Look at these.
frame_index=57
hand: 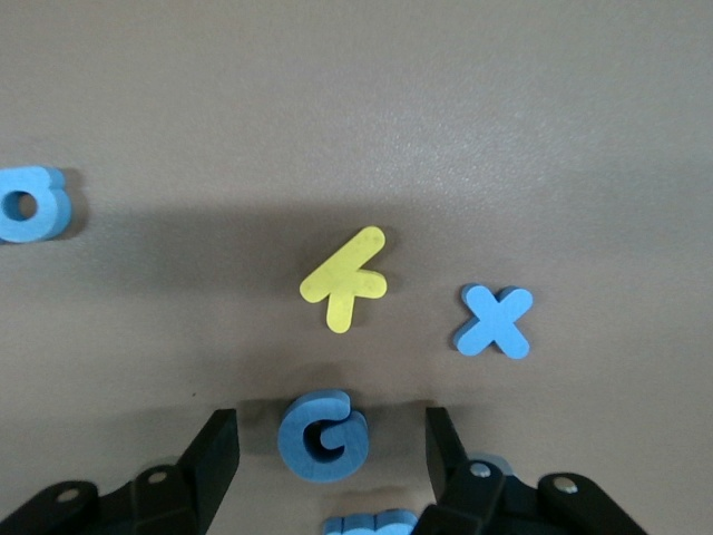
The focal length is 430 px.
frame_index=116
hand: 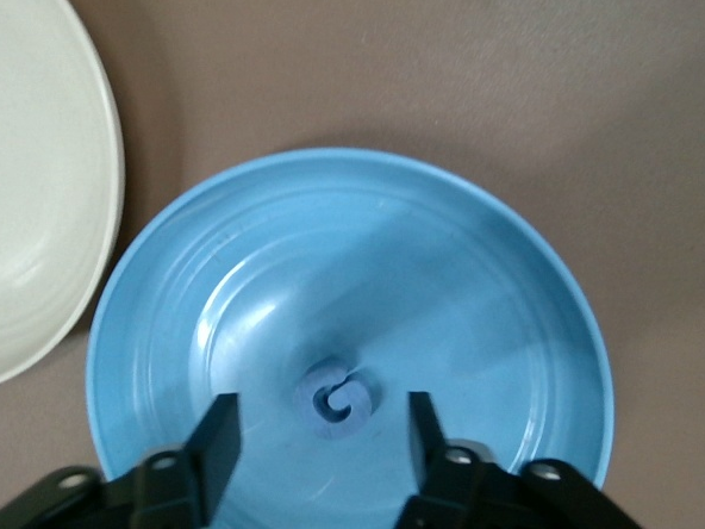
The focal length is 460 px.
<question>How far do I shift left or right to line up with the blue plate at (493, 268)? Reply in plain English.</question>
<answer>Should be 6.3 cm right.</answer>
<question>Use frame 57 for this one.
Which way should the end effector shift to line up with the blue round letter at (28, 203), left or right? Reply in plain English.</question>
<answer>Should be left.</answer>
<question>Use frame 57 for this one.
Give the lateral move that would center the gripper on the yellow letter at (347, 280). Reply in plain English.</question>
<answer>My estimate is 0.7 cm right.</answer>
